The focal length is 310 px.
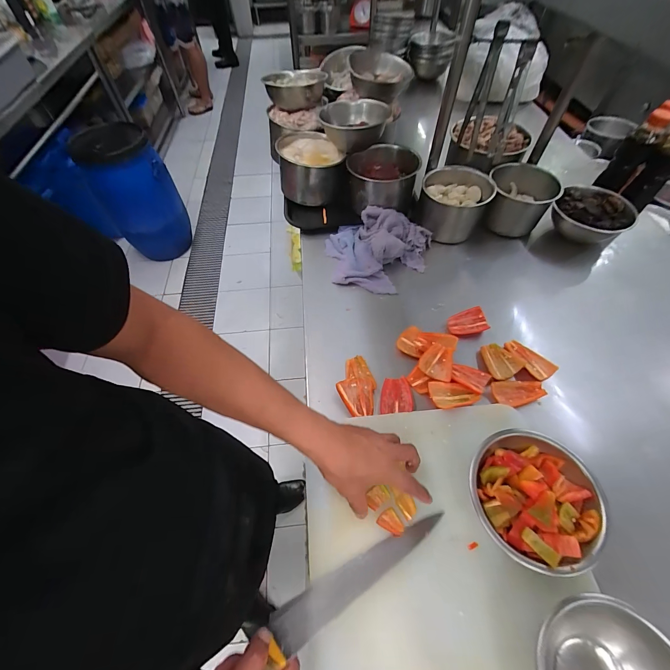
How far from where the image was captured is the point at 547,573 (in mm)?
345

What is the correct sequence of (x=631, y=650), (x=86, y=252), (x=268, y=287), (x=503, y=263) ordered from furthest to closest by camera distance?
(x=268, y=287) > (x=503, y=263) > (x=631, y=650) > (x=86, y=252)

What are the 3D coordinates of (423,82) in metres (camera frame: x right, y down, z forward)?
(0.341, -0.974, 1.198)

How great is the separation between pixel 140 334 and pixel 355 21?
6.103 feet

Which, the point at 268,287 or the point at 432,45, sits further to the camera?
the point at 268,287

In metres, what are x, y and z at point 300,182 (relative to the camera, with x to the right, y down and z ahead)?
(-0.088, -0.388, 0.790)

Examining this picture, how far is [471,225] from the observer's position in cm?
70.7

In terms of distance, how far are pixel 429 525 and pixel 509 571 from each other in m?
0.10

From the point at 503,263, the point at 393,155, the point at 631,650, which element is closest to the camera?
the point at 631,650

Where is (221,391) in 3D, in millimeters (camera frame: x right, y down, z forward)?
(-125, 62, 343)

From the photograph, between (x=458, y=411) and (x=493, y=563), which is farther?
(x=458, y=411)

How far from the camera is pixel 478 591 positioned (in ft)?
1.23

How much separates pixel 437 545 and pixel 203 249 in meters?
2.17

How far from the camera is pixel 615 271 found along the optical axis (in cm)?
68.2

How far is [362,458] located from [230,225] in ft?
7.32

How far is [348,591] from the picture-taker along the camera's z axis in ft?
1.22

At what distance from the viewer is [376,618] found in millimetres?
367

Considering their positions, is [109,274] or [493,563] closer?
[109,274]

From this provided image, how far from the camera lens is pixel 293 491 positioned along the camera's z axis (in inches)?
48.25

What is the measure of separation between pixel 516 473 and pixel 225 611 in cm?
42.3

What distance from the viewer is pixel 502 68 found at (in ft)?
3.17

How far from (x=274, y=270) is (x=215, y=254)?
422 millimetres

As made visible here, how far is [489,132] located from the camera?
0.72 meters
